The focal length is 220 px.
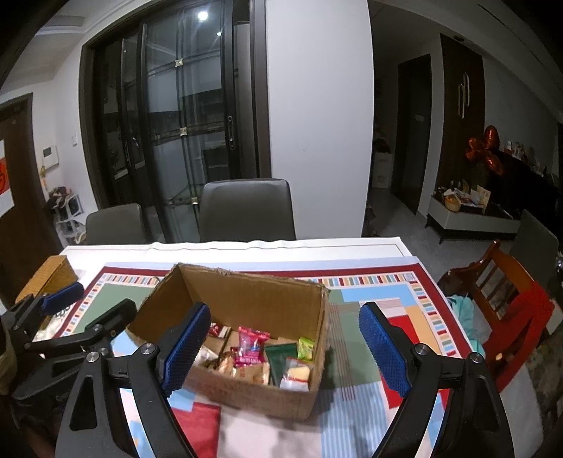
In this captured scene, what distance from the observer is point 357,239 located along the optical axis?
0.642 m

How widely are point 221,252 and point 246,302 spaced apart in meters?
0.314

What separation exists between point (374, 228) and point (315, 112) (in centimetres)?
146.8

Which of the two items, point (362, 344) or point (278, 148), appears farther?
point (278, 148)

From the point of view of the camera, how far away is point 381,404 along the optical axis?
0.240 metres

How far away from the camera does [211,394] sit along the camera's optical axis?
230 millimetres

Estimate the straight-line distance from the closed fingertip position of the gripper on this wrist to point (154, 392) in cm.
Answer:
9.1

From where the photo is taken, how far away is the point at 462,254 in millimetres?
1680

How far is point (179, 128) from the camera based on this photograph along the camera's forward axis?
1183mm

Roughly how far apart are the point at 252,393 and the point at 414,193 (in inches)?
117.68

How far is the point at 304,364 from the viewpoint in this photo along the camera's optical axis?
294 mm

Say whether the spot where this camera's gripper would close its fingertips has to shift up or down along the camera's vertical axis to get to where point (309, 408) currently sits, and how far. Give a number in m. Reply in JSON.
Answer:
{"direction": "down", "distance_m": 0.145}

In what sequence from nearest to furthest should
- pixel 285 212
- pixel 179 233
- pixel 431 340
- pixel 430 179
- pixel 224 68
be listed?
1. pixel 431 340
2. pixel 285 212
3. pixel 224 68
4. pixel 179 233
5. pixel 430 179

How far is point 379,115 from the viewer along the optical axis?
2.905 m

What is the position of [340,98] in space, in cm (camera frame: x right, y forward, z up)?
(30.6, 97.8, 79.0)

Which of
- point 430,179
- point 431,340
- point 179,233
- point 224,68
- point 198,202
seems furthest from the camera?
point 430,179

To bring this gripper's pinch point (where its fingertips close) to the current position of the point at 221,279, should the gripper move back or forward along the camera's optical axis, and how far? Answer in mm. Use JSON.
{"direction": "forward", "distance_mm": 176}

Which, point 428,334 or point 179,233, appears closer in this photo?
point 428,334

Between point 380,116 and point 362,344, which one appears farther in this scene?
point 380,116

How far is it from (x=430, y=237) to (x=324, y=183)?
1.540 meters

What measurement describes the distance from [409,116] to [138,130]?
3183 mm

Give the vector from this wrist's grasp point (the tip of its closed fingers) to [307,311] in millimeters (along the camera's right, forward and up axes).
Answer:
(32, 172, -62)

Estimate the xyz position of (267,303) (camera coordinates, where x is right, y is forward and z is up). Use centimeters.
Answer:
(-2.6, 31.1, -8.9)

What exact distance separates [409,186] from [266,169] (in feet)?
7.641

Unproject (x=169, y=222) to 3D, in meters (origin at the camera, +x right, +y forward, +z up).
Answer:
(-0.949, 1.601, 0.163)

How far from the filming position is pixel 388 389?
26.1 centimetres

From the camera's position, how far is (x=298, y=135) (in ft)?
3.645
